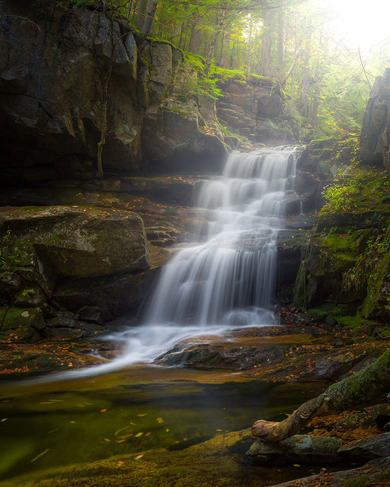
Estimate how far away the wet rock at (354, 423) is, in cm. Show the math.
Edges: (335, 425), (371, 418)
Real span ≈ 32.5 cm
Span in pixels = √((371 - 335)² + (425 - 418)²) = 37 px
Focal length ≈ 300 px
Depth = focal length × real span / span in pixels = 300 × 32.5 / 37 = 263.5 cm
